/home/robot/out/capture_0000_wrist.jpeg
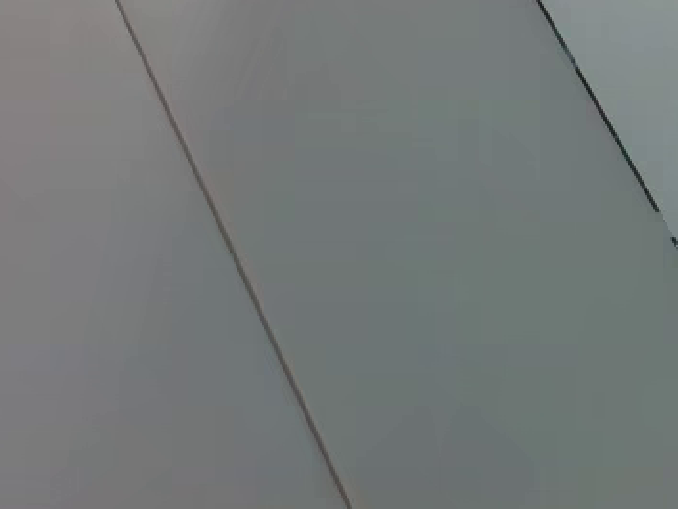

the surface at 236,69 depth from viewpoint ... 0.796 m
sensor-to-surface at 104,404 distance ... 0.618 m
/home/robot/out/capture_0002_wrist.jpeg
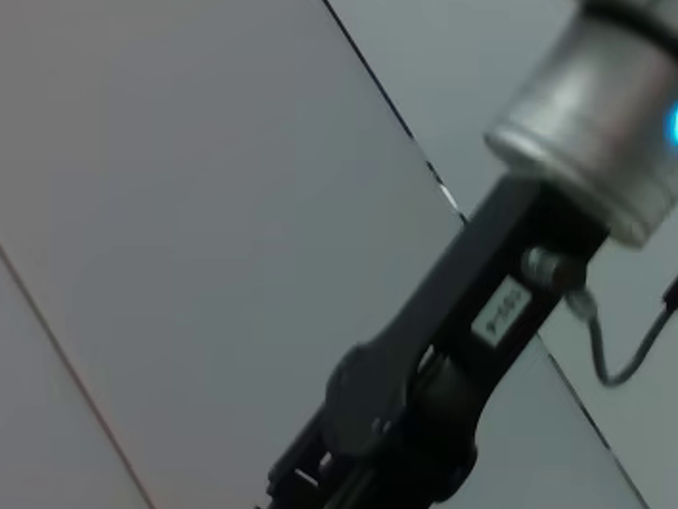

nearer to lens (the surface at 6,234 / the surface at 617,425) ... The surface at 6,234
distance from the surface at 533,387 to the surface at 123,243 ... 0.357 m
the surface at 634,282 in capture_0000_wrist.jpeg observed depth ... 0.898 m
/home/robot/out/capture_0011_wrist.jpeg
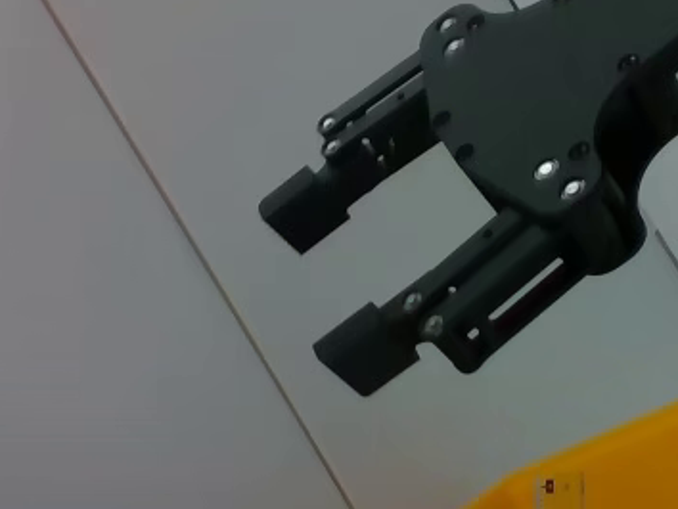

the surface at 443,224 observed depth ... 0.809 m
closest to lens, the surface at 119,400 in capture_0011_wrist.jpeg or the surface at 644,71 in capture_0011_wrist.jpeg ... The surface at 644,71 in capture_0011_wrist.jpeg
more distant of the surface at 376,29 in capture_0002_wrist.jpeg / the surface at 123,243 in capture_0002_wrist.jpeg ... The surface at 376,29 in capture_0002_wrist.jpeg
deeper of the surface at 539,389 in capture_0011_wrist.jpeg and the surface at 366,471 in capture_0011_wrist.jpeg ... The surface at 539,389 in capture_0011_wrist.jpeg
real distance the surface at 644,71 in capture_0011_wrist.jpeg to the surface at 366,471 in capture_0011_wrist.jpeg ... 0.435 m
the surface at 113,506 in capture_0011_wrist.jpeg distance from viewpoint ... 0.586 m
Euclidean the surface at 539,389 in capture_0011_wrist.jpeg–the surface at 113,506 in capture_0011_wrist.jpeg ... 0.323 m
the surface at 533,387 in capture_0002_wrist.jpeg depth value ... 0.915 m
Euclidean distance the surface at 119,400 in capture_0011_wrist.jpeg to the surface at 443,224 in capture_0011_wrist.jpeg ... 0.287 m
